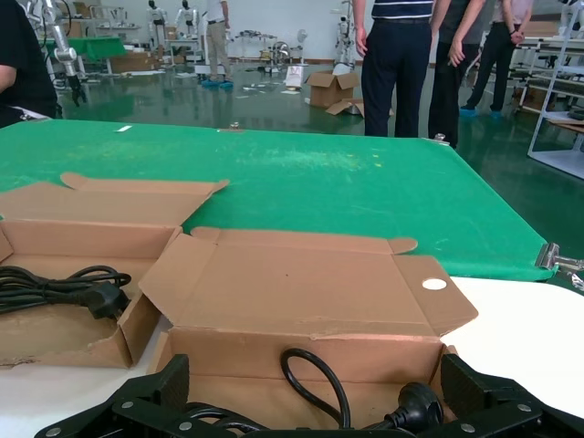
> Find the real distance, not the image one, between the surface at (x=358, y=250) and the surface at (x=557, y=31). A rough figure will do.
4.7 metres.
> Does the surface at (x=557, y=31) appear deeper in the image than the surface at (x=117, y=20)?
No.
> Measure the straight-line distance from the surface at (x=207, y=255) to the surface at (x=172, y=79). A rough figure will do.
6.2 metres.
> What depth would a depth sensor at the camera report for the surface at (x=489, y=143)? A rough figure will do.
3.3 metres.
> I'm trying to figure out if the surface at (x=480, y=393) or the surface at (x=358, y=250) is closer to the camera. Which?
The surface at (x=480, y=393).
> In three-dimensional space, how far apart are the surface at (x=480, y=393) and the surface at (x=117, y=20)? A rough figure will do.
7.4 metres.
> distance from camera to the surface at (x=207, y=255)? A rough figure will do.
0.4 metres.
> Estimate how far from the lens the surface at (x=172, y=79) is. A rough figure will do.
5.8 metres.
